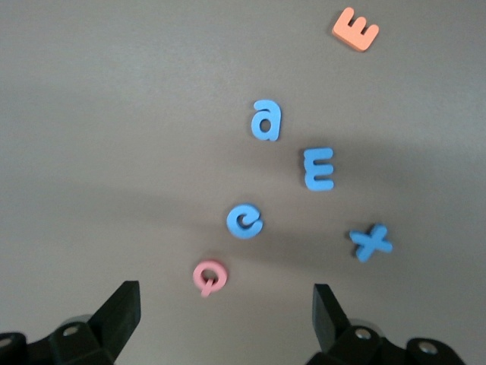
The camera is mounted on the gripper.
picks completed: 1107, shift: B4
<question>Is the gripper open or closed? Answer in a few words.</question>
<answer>The gripper is open.</answer>
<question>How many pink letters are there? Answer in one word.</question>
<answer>One</answer>
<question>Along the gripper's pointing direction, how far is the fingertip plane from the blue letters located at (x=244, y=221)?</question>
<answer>roughly 11.2cm</answer>
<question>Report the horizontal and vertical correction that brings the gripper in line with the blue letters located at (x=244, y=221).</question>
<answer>right by 0.9cm; up by 1.9cm</answer>
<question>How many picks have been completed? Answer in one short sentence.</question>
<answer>1107 picks have been completed.</answer>
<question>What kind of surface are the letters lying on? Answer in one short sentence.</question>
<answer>They are lying on a plain grey surface.</answer>
